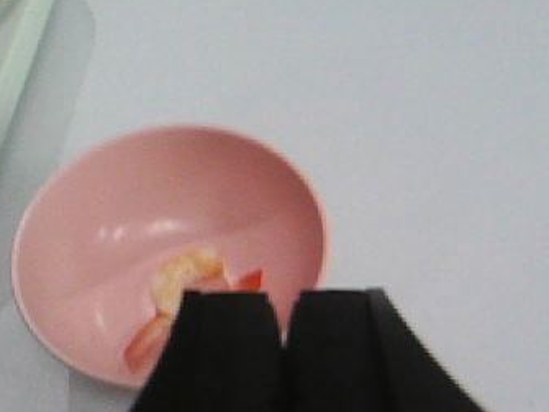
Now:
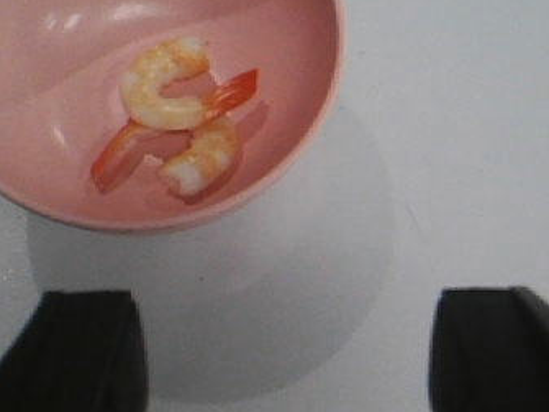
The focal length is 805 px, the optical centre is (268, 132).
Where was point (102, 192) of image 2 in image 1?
[132, 371]
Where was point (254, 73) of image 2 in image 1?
[259, 272]
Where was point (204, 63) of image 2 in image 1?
[218, 267]
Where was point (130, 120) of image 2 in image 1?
[157, 312]
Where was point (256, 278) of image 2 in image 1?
out of view
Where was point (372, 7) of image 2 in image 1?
[353, 227]
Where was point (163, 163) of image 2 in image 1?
hidden
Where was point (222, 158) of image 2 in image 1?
hidden
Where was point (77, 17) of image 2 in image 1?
[120, 232]
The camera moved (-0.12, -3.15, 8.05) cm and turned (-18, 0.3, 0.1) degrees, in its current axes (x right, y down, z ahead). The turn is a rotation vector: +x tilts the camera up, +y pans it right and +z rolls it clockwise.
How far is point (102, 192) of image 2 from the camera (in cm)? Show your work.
Match in image 1: (132, 371)
Lens distortion: small
With the camera's turn undone = (132, 371) rotated by (18, -0.3, -0.1) degrees = (133, 112)
Parallax in y = 112 − 192 = -80 px
Pixels from centre = 112 − 132 = -20 px
Depth = (focal length × move down − pixels from centre × move ahead) / parallax = (805 × (-3.15) − (-20) × 8.05) / (-80) = (-2535.75 − (-161)) / (-80) = -2374.75 / (-80) = 29.7 cm
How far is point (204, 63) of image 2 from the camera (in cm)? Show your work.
Match in image 1: (218, 267)
Lens distortion: small
With the camera's turn undone = (218, 267) rotated by (18, -0.3, -0.1) degrees = (214, 12)
Parallax in y = 12 − 63 = -51 px
Pixels from centre = 12 − 132 = -120 px
Depth = (focal length × move down − pixels from centre × move ahead) / parallax = (805 × (-3.15) − (-120) × 8.05) / (-51) = (-2535.75 − (-966)) / (-51) = -1569.75 / (-51) = 30.8 cm
